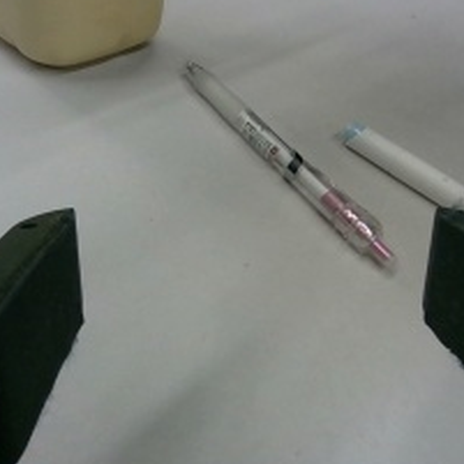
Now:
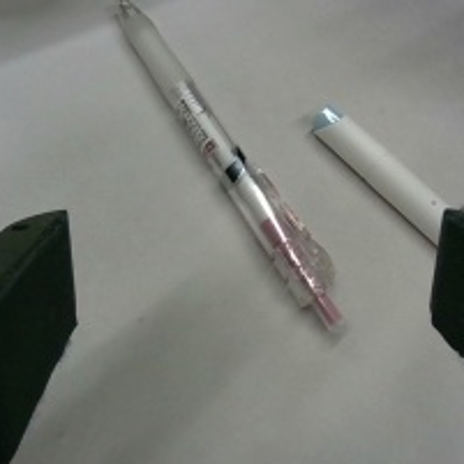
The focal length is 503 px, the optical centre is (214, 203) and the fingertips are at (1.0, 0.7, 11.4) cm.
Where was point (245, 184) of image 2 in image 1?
[304, 174]
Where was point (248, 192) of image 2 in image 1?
[306, 179]
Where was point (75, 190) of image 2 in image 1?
[180, 185]
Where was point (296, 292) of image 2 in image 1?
[355, 241]
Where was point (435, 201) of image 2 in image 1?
[446, 179]
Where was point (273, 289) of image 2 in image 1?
[335, 243]
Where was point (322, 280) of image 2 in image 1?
[374, 231]
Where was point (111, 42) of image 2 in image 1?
[183, 92]
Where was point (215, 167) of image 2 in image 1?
[278, 166]
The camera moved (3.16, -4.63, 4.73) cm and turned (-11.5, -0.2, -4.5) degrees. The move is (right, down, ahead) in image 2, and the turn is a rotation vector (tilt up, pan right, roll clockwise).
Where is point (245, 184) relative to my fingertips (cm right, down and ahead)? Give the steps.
In image 1: (304, 174)
Lens distortion: small
Without the rotation = (304, 174) rotated by (11.5, 0.2, 4.5) degrees = (315, 78)
Shift in y = 78 - 184 = -106 px
Pixels from centre = 78 - 203 = -125 px
Depth = (focal length · move down - pixels from centre · move ahead) / shift = (503 · (-4.63) - (-125) · 4.73) / (-106) = (-2328.89 - (-591.25)) / (-106) = -1737.64 / (-106) = 16.4 cm
Right of the camera = (x - centre x) · depth / focal length = (245 - 214) · 16.4 / 503 = 1.0 cm
Down from the camera = (y - centre y) · depth / focal length = (184 - 203) · 16.4 / 503 = -0.6 cm
From the fingertips = (right, down, depth) - fingertips = (1.0, -0.6, 16.4) - (1.0, 0.7, 11.4) = (0.0, -1.3, 5.0) cm
Would the fingertips close on that exact spot? no
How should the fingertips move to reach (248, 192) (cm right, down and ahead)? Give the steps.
In image 1: (306, 179)
Lens distortion: small
Without the rotation = (306, 179) rotated by (11.5, 0.2, 4.5) degrees = (316, 83)
Shift in y = 83 - 192 = -109 px
Pixels from centre = 83 - 203 = -120 px
Depth = (focal length · move down - pixels from centre · move ahead) / shift = (503 · (-4.63) - (-120) · 4.73) / (-109) = (-2328.89 - (-567.6)) / (-109) = -1761.29 / (-109) = 16.2 cm
Right of the camera = (x - centre x) · depth / focal length = (248 - 214) · 16.2 / 503 = 1.1 cm
Down from the camera = (y - centre y) · depth / focal length = (192 - 203) · 16.2 / 503 = -0.4 cm
From the fingertips = (right, down, depth) - fingertips = (1.1, -0.4, 16.2) - (1.0, 0.7, 11.4) = (0.1, -1.1, 4.8) cm
Would the fingertips close on that exact spot? no
